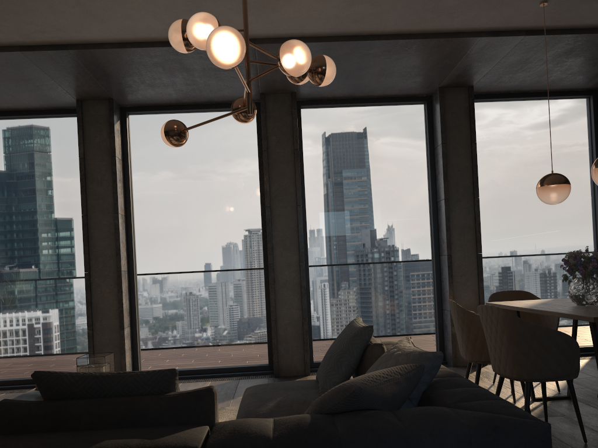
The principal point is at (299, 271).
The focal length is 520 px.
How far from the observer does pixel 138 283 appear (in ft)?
18.6

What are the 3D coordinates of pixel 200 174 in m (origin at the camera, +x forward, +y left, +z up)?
(5.71, 1.10, 1.07)

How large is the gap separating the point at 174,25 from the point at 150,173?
9.21 ft

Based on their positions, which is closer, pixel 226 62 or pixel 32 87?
pixel 226 62

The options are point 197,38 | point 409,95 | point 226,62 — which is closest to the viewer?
point 226,62

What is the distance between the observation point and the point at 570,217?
588cm

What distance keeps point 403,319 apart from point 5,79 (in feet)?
15.2

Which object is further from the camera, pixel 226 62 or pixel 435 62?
pixel 435 62

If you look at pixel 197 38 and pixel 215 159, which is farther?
pixel 215 159

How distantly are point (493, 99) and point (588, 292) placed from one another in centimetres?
317

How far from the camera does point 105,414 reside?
5.88 ft

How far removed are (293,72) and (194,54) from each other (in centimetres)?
202

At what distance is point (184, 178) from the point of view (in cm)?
570

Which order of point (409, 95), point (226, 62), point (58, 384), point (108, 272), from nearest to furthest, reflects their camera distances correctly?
point (58, 384) → point (226, 62) → point (108, 272) → point (409, 95)

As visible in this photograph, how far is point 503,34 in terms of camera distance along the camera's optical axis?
437 centimetres

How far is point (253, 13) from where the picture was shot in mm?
3864

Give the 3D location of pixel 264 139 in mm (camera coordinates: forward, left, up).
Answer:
(5441, 367, 1395)

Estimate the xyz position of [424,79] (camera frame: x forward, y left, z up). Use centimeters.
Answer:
(528, -129, 196)

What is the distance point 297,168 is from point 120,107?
6.78ft

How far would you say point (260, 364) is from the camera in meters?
5.73

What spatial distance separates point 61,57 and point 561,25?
421 centimetres

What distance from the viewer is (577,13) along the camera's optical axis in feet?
13.5

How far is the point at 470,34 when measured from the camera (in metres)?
4.36
